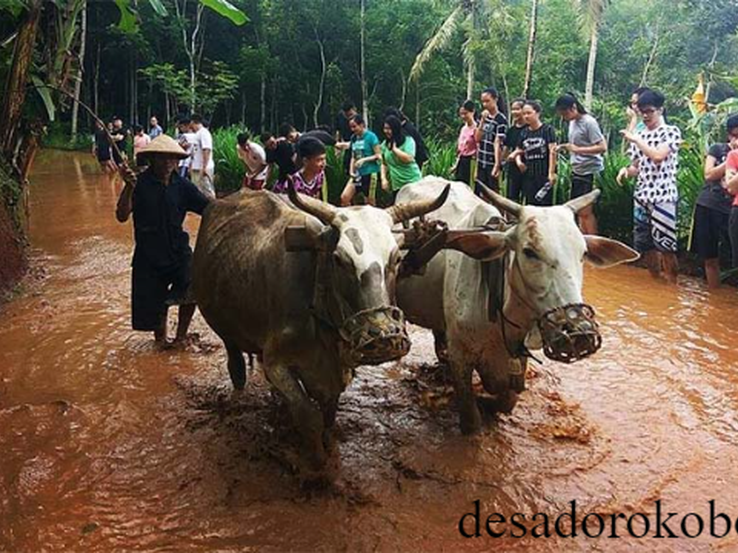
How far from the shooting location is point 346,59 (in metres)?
33.6

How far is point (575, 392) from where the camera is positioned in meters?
5.06

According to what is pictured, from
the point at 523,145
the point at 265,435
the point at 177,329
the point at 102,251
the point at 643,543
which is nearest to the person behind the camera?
the point at 643,543

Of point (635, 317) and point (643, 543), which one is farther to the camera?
point (635, 317)

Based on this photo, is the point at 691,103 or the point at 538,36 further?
the point at 538,36

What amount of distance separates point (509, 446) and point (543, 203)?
5.20 m

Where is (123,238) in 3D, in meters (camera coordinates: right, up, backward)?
(-3.87, 0.59, -10.86)

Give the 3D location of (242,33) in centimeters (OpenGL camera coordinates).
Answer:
(-644, 1239, -3489)

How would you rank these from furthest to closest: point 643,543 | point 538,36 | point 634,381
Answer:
point 538,36, point 634,381, point 643,543

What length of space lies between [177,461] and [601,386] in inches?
123

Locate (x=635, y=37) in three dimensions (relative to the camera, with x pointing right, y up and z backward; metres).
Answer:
(14.94, 13.38, -37.95)

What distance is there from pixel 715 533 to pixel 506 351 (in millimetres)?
1384

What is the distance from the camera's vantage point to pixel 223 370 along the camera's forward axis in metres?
5.61

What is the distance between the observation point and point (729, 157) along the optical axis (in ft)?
22.4

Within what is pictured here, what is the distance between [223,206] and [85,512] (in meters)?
2.19

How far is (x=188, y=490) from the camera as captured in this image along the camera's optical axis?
12.5ft

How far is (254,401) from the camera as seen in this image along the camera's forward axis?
192 inches

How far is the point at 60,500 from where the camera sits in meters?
3.69

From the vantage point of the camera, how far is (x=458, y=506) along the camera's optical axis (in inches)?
142

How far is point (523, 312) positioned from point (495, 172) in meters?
5.87

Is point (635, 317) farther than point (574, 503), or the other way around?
point (635, 317)

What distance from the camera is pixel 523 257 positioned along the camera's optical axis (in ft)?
11.5

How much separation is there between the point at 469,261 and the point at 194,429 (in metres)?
2.12
